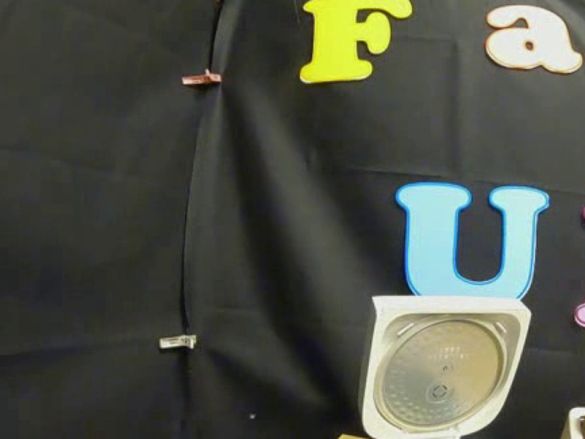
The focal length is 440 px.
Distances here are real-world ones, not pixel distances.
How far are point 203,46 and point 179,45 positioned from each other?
10.4 centimetres

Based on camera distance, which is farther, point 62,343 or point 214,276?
point 214,276

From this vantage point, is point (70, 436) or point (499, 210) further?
point (499, 210)

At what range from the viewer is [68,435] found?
2.153 feet

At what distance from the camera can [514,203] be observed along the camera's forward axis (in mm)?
811

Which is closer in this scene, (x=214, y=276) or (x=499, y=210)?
(x=499, y=210)

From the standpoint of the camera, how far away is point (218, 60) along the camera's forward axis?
3.727ft

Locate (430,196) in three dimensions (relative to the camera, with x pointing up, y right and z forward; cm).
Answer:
(6.3, 29.4, 89.9)

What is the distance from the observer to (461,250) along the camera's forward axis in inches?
33.40

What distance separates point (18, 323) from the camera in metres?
0.62

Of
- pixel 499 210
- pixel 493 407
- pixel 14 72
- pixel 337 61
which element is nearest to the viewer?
pixel 493 407

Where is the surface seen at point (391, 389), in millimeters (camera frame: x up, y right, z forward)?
(-224, 117, 462)

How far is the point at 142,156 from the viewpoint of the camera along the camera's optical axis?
0.93 m

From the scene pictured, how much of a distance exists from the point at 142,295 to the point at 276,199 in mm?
394

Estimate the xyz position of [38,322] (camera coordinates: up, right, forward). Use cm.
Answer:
(-18.9, -45.8, 66.0)

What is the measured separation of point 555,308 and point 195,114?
99.0 cm

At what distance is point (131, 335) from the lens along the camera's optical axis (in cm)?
85.2

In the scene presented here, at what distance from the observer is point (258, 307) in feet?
3.34

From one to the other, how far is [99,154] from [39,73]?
23.4 cm

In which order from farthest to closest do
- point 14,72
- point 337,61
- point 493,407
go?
point 337,61 → point 14,72 → point 493,407

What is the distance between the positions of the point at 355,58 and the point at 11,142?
79.3 centimetres

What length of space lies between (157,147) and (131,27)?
0.35m

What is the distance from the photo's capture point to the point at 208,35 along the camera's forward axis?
1.14 metres
